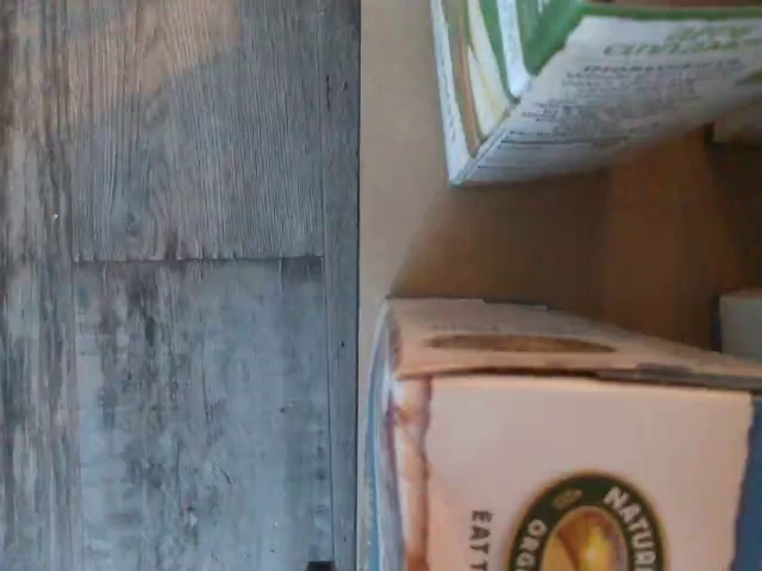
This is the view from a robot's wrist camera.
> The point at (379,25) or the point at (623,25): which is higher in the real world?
point at (623,25)
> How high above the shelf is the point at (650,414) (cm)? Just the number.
19.8
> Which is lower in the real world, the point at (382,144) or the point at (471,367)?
point at (382,144)
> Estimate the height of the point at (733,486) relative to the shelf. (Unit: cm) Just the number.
19.8
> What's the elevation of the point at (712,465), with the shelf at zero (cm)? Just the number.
19.8
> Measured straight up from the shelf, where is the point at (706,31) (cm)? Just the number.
19.3
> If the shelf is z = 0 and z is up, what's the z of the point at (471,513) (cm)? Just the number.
19.8
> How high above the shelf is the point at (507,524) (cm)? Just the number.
19.7
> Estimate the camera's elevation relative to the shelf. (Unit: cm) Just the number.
29.4
